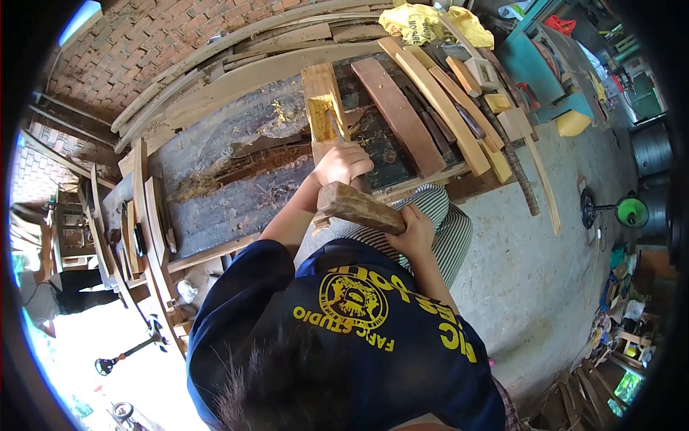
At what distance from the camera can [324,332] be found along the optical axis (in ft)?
0.60

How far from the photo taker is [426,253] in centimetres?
41.0

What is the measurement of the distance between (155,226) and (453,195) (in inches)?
44.68

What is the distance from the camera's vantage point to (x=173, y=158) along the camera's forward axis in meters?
0.53

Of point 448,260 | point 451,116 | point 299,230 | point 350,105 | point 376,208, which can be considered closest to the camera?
point 376,208

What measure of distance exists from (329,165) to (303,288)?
0.805 feet

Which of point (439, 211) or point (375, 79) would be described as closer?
point (375, 79)

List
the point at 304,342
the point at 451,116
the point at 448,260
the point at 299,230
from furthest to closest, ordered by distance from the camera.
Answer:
the point at 448,260, the point at 451,116, the point at 299,230, the point at 304,342

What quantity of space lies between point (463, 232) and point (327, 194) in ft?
1.78

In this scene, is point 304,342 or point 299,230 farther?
point 299,230

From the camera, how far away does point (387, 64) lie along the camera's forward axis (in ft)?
1.70

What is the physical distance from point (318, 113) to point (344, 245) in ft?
1.06

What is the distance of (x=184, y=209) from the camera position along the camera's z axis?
518 millimetres

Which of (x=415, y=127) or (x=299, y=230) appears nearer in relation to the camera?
(x=299, y=230)

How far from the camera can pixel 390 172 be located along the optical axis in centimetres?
51.0

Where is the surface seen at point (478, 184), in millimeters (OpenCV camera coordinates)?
(486, -115, 704)

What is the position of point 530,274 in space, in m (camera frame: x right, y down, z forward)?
(1.426, 0.452, 1.218)

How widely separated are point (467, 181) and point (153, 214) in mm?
1107

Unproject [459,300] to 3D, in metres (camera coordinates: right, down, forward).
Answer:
(0.714, 0.532, 1.197)

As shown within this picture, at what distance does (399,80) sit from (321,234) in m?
0.88

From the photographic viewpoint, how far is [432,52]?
20.17 inches

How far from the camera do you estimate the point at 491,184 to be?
649 millimetres

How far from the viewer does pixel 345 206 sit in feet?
1.05
